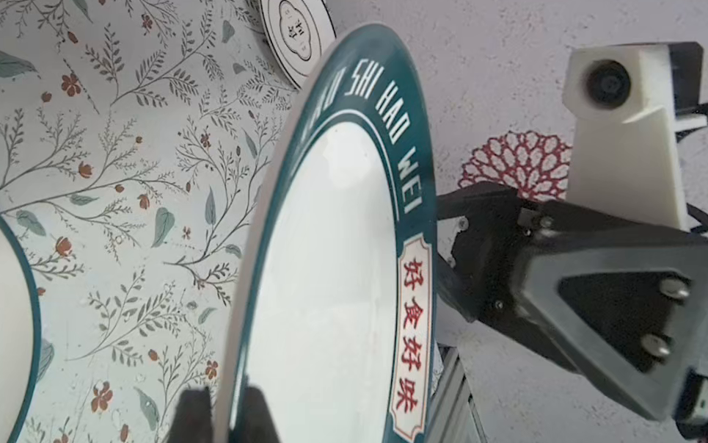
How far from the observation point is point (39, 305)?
26.0 cm

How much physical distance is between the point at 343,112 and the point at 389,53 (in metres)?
0.028

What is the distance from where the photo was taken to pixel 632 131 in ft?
0.837

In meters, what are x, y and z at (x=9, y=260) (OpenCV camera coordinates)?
(-0.196, 0.024, 0.249)

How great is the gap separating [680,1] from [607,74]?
1.673ft

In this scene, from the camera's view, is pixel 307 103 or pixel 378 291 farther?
pixel 378 291

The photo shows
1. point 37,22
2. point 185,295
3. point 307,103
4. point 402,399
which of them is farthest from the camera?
point 185,295

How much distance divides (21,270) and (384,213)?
0.680ft

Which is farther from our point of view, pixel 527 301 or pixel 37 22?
pixel 37 22

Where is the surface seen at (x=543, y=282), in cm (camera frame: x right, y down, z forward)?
(6.3, 1.8, 20.5)

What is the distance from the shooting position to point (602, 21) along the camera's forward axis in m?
0.694

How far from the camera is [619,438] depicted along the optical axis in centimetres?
85.4

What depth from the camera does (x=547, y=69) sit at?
731mm

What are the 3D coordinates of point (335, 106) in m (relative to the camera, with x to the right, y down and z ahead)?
(-0.006, -0.030, 0.138)

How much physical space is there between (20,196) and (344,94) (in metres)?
0.244

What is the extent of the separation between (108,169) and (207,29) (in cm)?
19.9

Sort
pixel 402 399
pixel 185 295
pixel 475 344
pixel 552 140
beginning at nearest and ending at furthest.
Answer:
pixel 402 399 < pixel 185 295 < pixel 552 140 < pixel 475 344

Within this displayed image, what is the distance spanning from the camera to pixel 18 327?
0.827ft

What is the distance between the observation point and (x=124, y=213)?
0.341 m

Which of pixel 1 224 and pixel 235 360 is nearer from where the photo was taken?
pixel 235 360

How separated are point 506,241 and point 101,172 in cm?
26.2

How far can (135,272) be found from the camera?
0.345 metres

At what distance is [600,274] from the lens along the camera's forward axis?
22.3 cm
